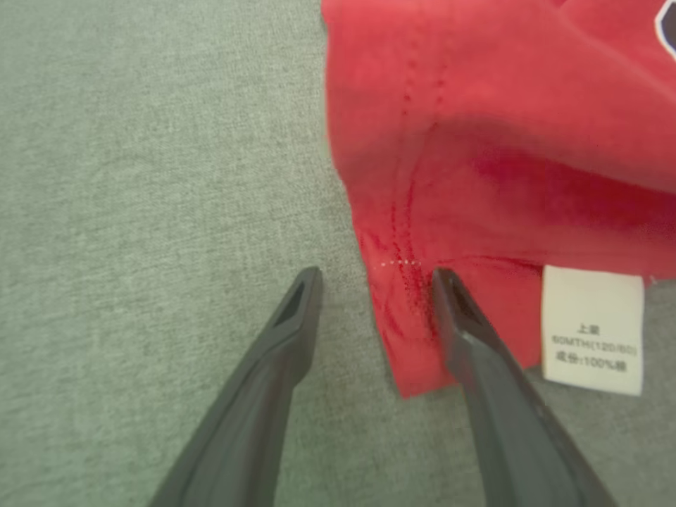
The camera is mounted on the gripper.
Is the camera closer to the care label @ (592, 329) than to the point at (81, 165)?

yes

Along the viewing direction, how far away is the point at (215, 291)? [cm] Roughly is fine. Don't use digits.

ten centimetres

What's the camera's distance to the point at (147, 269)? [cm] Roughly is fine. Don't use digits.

eleven centimetres

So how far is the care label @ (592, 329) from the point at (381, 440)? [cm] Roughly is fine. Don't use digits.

seven centimetres

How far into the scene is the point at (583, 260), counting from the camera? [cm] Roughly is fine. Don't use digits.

nine centimetres

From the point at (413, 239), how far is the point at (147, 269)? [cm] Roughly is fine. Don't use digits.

eight centimetres

